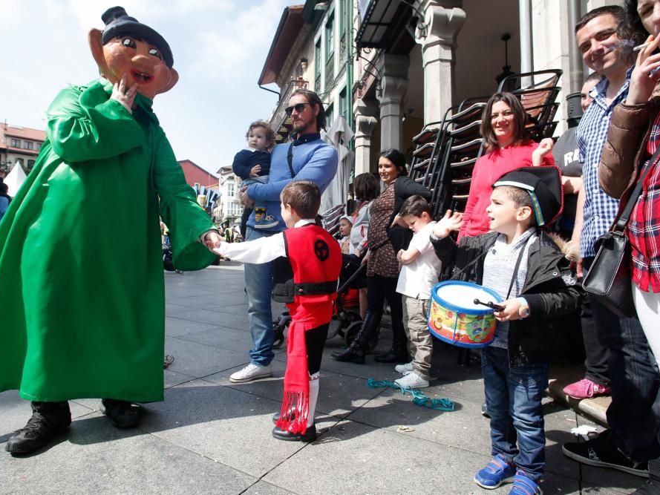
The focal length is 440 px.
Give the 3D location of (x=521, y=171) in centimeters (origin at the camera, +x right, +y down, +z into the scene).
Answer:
(90, -36, 211)

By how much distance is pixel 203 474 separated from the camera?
71.3 inches

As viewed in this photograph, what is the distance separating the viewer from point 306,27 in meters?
19.0

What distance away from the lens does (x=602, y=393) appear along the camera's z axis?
2.62 metres

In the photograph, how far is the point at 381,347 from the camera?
4.34 metres

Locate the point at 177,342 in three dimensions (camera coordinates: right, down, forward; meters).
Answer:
(-1.46, 0.91, 4.16)

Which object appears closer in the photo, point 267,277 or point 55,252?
point 55,252

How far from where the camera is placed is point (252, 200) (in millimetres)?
3212

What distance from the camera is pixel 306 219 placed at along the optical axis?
7.97 ft

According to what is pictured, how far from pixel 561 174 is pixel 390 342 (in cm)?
239

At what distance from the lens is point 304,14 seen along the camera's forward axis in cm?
1812

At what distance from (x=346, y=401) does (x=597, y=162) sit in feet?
6.19

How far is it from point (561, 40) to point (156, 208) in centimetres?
445

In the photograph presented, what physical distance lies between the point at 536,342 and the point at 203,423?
169 cm

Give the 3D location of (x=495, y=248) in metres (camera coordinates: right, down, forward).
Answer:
(0.79, 0.00, 2.13)

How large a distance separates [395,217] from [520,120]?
1134 millimetres

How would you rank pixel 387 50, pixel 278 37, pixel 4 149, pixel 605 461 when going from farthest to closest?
pixel 4 149
pixel 278 37
pixel 387 50
pixel 605 461

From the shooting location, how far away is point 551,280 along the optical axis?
1.81 m

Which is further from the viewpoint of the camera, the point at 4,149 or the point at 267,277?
the point at 4,149

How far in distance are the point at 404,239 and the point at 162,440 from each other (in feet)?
7.27

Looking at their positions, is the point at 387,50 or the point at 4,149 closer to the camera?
the point at 387,50

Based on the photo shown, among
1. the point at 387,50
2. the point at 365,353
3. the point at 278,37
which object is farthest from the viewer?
the point at 278,37

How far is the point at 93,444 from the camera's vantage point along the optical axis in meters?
2.06
